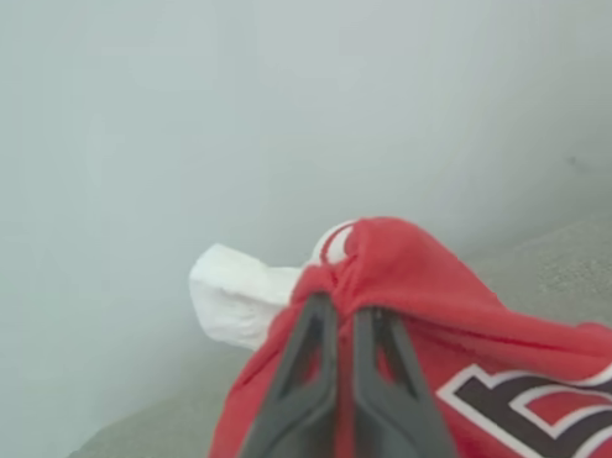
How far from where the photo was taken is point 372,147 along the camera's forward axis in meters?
0.462

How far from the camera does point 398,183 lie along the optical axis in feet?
1.599

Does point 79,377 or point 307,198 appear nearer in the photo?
point 307,198

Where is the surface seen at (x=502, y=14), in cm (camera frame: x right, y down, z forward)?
(13.2, -14.7, 40.8)

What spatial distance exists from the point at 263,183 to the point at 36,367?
289 mm

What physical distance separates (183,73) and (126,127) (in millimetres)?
57

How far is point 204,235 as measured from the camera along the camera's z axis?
1.614ft

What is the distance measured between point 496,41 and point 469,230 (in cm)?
17.4

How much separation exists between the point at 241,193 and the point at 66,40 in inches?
6.35

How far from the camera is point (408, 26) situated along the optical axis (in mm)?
405

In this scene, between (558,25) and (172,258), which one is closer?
(558,25)

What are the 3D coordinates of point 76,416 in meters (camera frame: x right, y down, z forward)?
(-0.237, 0.193, 0.619)

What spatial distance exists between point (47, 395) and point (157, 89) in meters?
0.351

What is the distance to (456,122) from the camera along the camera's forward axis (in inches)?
18.04

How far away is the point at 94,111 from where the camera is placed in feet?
1.354

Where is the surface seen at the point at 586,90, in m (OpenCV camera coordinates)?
(0.214, -0.107, 0.456)

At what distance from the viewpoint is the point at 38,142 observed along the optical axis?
0.422 meters

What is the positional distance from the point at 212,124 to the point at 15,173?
0.143 meters

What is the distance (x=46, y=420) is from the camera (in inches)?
24.29

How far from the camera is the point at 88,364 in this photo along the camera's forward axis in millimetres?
573

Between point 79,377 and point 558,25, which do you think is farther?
point 79,377
